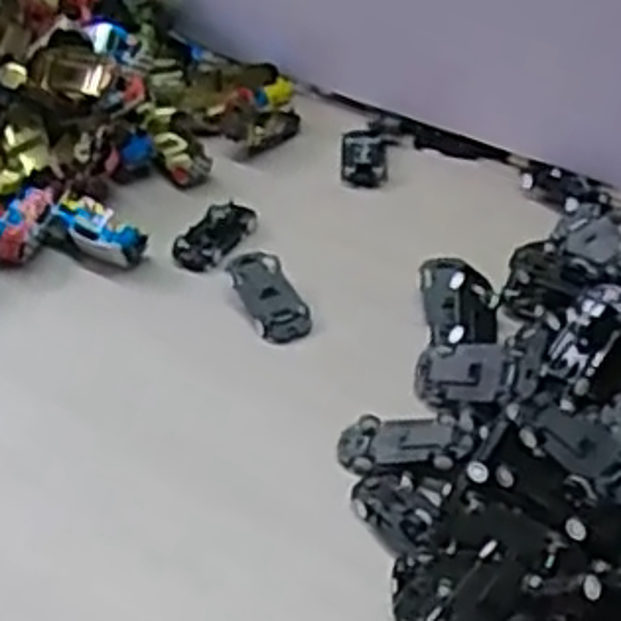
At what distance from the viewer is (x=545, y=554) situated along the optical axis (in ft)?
1.489

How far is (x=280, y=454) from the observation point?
0.512 meters

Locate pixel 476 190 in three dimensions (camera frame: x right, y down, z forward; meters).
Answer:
(0.102, -0.074, 0.696)

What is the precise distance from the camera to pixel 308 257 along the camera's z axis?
64.5cm

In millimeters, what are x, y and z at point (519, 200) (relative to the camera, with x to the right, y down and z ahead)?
(126, -67, 681)

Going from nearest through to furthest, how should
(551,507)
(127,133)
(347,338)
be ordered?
(551,507) → (347,338) → (127,133)

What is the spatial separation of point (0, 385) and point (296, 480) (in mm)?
158

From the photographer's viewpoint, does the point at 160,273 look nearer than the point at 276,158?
Yes

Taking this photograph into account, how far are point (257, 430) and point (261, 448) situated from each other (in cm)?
1.3

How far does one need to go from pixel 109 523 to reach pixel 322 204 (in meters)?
0.290

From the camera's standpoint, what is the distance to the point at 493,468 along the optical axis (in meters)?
0.479

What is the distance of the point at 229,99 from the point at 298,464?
332 mm

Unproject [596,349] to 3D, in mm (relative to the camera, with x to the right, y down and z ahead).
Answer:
(133, 19, 525)

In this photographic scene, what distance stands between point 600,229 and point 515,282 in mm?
72

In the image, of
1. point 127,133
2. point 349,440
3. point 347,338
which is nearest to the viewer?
point 349,440

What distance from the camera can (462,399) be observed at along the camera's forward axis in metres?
0.538

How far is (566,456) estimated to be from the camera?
483 millimetres

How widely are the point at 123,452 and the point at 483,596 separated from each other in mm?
174

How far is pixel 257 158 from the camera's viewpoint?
2.386ft

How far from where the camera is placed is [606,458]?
1.591 feet

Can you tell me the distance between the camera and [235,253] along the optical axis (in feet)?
2.107

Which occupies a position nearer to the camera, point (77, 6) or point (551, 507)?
point (551, 507)

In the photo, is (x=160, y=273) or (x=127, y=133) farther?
(x=127, y=133)
